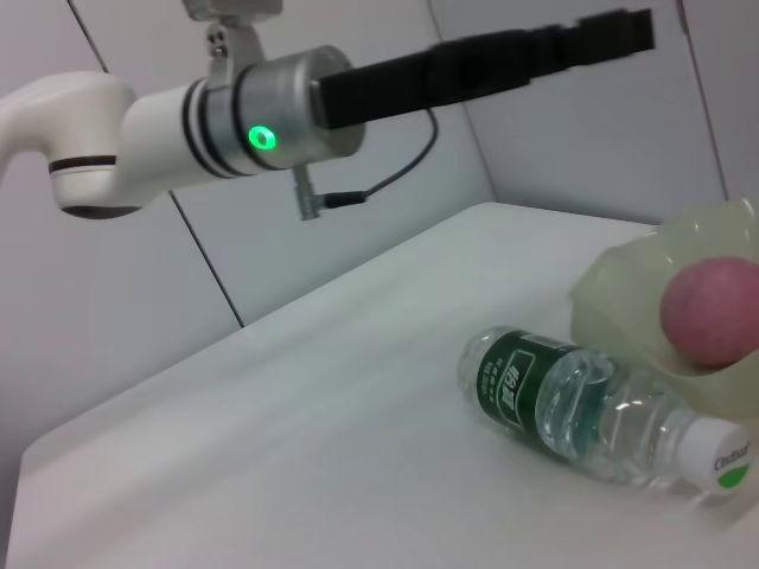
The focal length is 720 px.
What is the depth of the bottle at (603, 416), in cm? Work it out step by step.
Actual span ≈ 5.9 cm
Edges: (581, 468), (626, 364)
Apparent span = √((626 - 581)² + (468 - 364)²) = 113 px
Distance from the camera = focal length · actual span / apparent span = 720 · 5.9 / 113 = 37.6 cm
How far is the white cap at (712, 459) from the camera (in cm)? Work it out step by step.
Actual span ≈ 3.1 cm
Edges: (699, 486), (731, 422)
Apparent span = √((731 - 699)² + (486 - 422)²) = 72 px
Distance from the camera = focal length · actual span / apparent span = 720 · 3.1 / 72 = 31.0 cm
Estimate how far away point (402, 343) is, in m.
0.632
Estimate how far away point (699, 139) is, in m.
0.559
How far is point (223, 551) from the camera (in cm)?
45.6
